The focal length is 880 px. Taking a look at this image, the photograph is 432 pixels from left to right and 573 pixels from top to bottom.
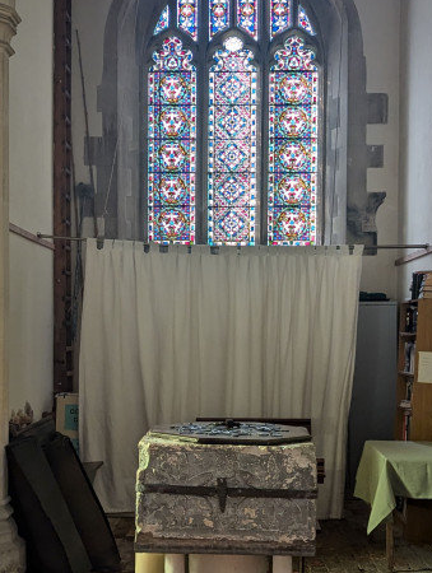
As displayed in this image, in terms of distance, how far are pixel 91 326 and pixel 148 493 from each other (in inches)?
140

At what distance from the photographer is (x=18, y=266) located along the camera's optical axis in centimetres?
604

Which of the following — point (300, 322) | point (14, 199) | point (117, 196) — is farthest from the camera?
point (117, 196)

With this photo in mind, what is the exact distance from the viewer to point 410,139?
320 inches

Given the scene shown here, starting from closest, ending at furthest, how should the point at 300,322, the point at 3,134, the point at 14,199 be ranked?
the point at 3,134
the point at 14,199
the point at 300,322

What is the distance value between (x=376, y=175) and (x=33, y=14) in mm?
3625

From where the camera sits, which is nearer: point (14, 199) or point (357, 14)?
point (14, 199)

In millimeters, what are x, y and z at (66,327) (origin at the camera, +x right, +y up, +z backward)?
(-1297, -361, -7639)

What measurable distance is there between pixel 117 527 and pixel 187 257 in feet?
7.29

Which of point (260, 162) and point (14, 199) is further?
point (260, 162)

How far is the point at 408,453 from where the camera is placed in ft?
19.1

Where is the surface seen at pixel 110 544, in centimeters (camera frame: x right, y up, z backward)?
(-68, -165, -552)

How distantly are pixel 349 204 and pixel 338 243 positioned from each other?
0.40 metres

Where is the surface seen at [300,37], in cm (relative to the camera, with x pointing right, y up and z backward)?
(85, 252, -912)

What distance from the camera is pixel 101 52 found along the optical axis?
867 cm

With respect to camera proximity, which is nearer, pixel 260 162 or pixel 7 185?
pixel 7 185

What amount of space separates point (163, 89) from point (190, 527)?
6.27 m

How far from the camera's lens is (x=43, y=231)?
23.0 feet

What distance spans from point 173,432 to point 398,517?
3.41 meters

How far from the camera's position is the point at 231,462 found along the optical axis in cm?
363

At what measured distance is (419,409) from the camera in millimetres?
6668

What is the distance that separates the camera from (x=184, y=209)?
353 inches

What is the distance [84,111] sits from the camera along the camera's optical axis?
8.54 meters
